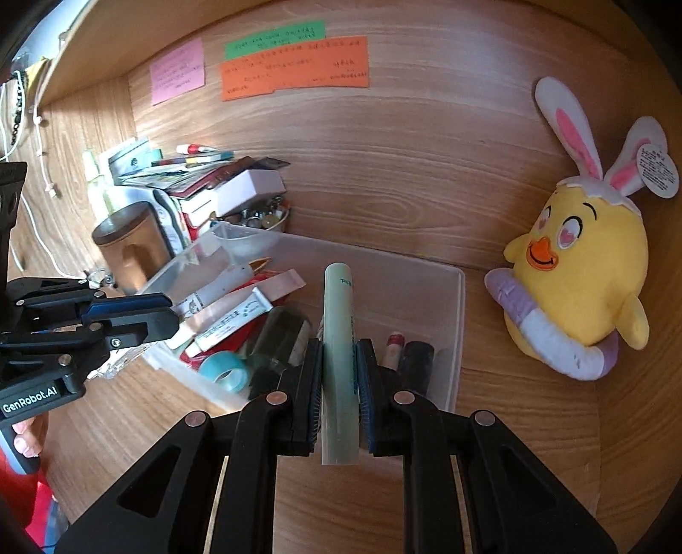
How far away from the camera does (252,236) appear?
267mm

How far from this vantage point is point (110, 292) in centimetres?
30.5

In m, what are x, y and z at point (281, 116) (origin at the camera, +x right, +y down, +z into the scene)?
(-0.069, -0.209, 0.280)

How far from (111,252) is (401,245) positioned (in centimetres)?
36.5

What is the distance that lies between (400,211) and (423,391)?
216 millimetres

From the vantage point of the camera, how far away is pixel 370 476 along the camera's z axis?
149 mm

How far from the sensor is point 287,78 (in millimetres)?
243

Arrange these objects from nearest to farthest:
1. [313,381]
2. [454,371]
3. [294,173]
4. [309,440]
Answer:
[309,440] < [313,381] < [454,371] < [294,173]

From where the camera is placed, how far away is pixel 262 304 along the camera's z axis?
223 millimetres

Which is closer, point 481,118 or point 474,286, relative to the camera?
point 481,118

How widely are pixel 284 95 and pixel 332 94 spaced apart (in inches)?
2.51

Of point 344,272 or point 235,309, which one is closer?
point 344,272

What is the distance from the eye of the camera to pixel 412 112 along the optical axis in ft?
0.753

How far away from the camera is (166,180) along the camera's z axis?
251 millimetres

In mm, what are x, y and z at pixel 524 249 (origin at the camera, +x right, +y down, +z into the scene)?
(183, -33, 208)

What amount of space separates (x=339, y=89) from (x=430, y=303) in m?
0.249

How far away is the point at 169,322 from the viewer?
0.121m
